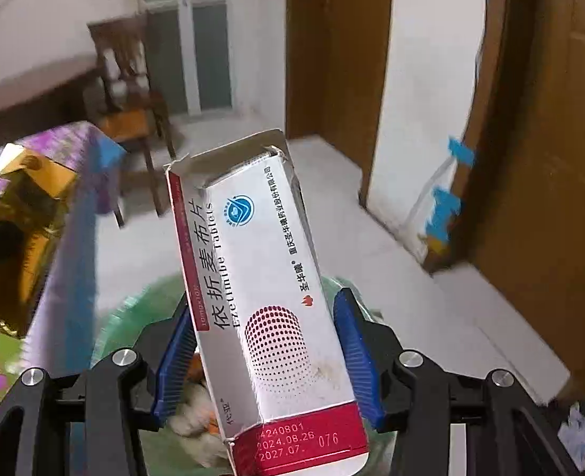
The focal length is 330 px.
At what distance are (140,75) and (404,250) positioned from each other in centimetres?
204.3

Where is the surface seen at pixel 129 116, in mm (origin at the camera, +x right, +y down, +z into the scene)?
(-805, -593, 1386)

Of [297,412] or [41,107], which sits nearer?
[297,412]

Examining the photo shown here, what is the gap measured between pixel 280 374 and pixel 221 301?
3.2 centimetres

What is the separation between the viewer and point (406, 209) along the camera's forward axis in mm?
1280

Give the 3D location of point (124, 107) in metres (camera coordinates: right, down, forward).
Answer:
(-1.080, -0.834, 1.786)

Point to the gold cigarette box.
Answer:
[22, 233]

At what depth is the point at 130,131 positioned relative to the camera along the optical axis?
4.105 ft

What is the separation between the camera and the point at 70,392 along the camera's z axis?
6.2 cm

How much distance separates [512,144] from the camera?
0.920 metres

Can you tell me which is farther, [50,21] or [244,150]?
[50,21]

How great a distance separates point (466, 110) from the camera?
2.836ft

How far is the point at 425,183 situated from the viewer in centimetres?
113.9

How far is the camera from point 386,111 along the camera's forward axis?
120.4cm

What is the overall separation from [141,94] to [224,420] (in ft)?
7.559

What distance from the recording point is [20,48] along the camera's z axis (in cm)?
136.4

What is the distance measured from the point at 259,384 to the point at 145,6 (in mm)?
2553

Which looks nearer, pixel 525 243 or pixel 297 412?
pixel 297 412
